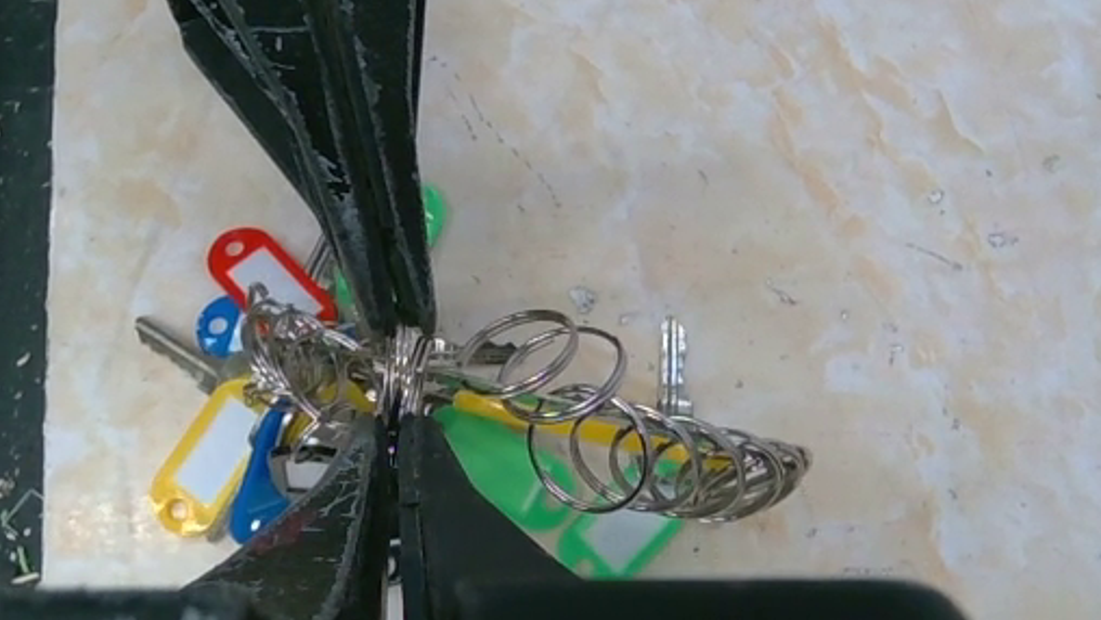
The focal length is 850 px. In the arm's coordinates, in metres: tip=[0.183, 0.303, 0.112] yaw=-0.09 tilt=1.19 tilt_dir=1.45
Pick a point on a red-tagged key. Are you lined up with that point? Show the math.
Red-tagged key: pixel (243, 256)
Spot straight below the gripper: (380, 499)
Error right in the image ≈ -0.044 m
Error up in the image ≈ 0.073 m
Image right, in the arm's axes = (cos(yaw), sin(yaw)) = (cos(-0.09), sin(-0.09)) = (0.996, -0.090)
Image up, in the arm's axes = (-sin(yaw), cos(yaw)) = (0.090, 0.996)
Move = error right × image right + error up × image up = -0.044 × (0.996, -0.090) + 0.073 × (0.090, 0.996) = (-0.037, 0.077) m
Goal = tip + move = (0.183, 0.303) + (-0.037, 0.077) = (0.146, 0.380) m
Distance to move = √((-0.037)² + 0.077²) = 0.085 m
Lined up (within 0.02 m)? 0.085 ≥ 0.02, so no
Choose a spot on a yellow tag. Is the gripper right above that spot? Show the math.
Yellow tag: pixel (196, 484)
Spot straight below the gripper: (380, 499)
Error right in the image ≈ -0.053 m
Error up in the image ≈ 0.003 m
Image right, in the arm's axes = (cos(yaw), sin(yaw)) = (cos(-0.09), sin(-0.09)) = (0.996, -0.090)
Image up, in the arm's axes = (-sin(yaw), cos(yaw)) = (0.090, 0.996)
Move = error right × image right + error up × image up = -0.053 × (0.996, -0.090) + 0.003 × (0.090, 0.996) = (-0.053, 0.008) m
Goal = tip + move = (0.183, 0.303) + (-0.053, 0.008) = (0.130, 0.311) m
Distance to move = √((-0.053)² + 0.008²) = 0.054 m
Lined up (within 0.02 m)? 0.054 ≥ 0.02, so no
